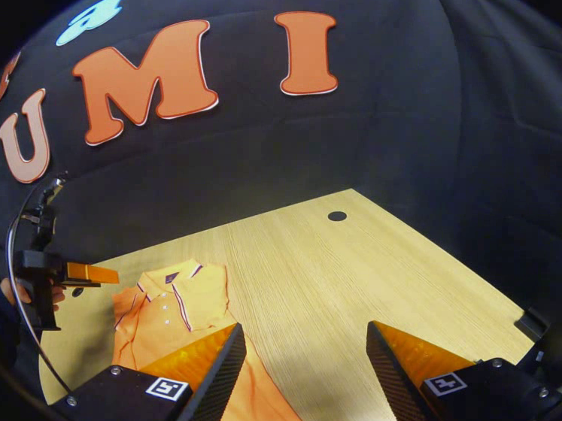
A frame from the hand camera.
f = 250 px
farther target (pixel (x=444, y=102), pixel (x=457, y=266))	pixel (x=444, y=102)
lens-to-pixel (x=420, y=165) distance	639 millimetres
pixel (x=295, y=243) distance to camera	551 millimetres
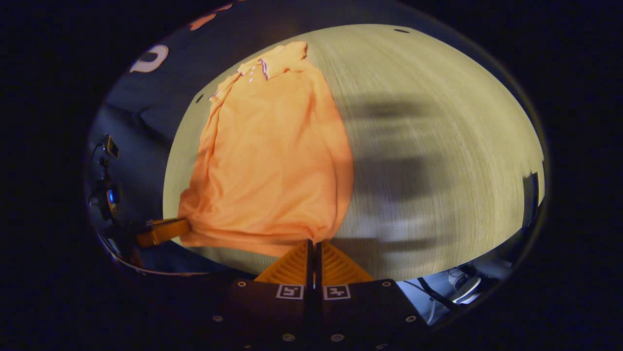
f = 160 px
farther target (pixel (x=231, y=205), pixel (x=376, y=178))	pixel (x=231, y=205)
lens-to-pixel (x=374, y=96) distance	137 millimetres
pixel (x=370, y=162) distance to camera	126 millimetres
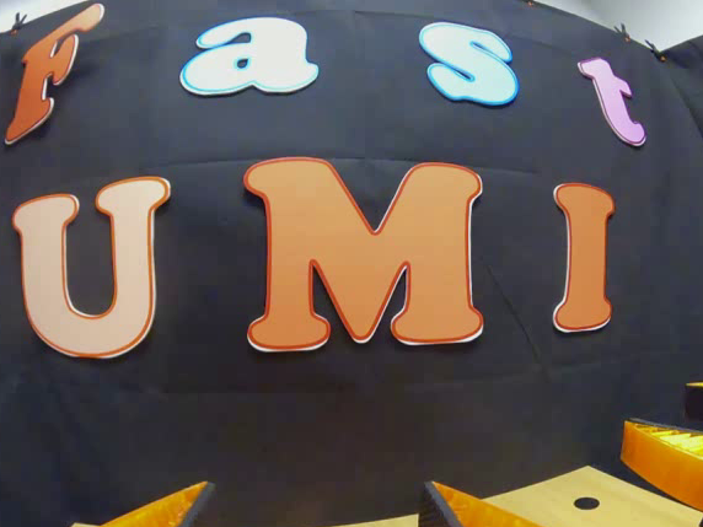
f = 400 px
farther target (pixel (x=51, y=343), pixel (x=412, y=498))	pixel (x=412, y=498)
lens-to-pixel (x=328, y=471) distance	557 millimetres
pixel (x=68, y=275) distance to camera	516 millimetres
